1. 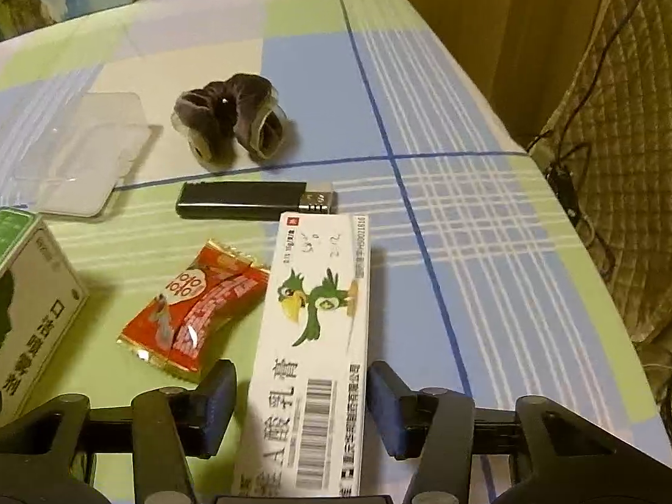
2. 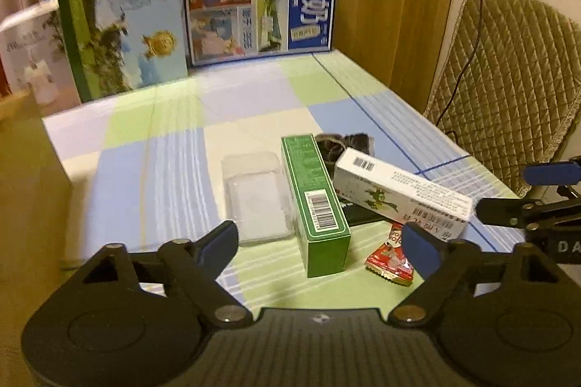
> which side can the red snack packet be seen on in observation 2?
right
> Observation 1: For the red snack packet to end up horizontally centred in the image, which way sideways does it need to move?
right
